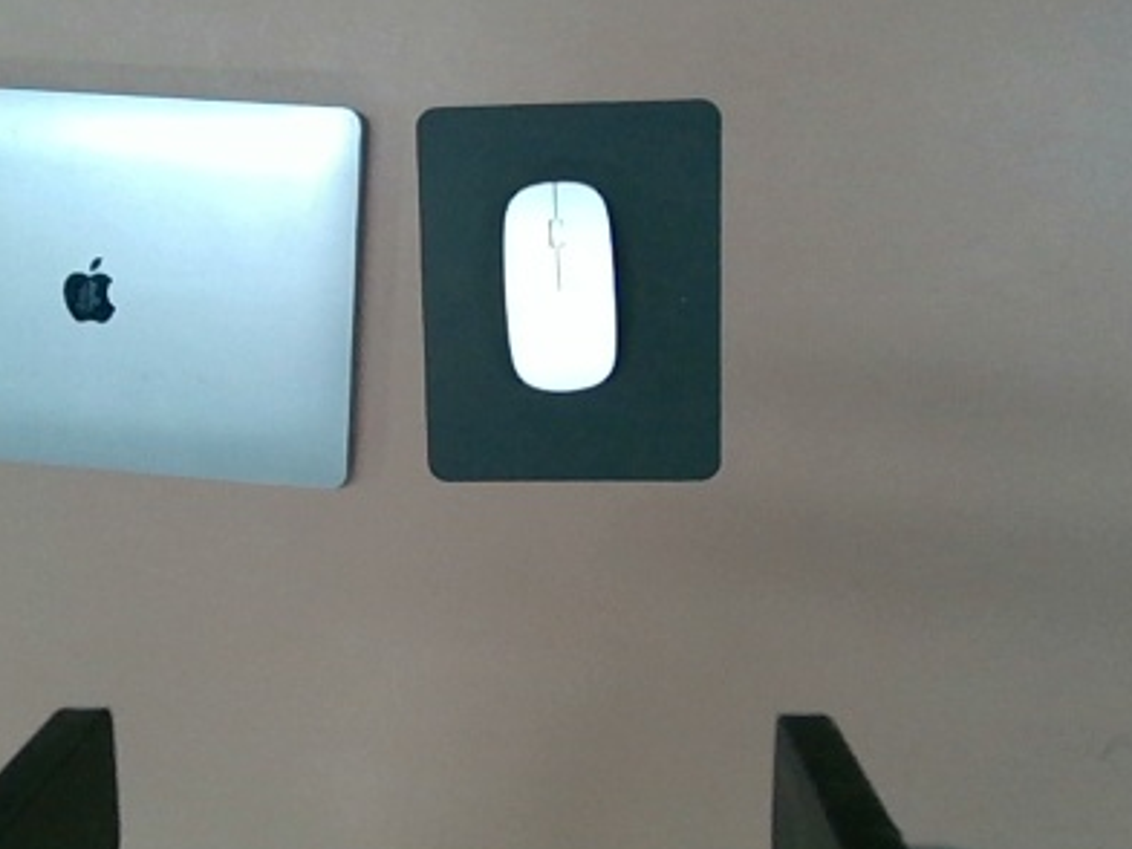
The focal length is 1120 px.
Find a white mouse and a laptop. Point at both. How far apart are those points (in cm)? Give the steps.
White mouse: pixel (558, 238), depth ≈ 59.3 cm
Laptop: pixel (85, 278), depth ≈ 62.7 cm
Offset in the image plane ≈ 26.5 cm
Depth offset = 62.7 - 59.3 = 3.4 cm
Straight-line distance = sqrt(offset in the image plane^2 + depth offset^2) = sqrt(26.5^2 + 3.4^2) = 26.7 cm
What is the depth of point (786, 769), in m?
0.143
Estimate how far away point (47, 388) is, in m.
0.639
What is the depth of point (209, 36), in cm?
61.1
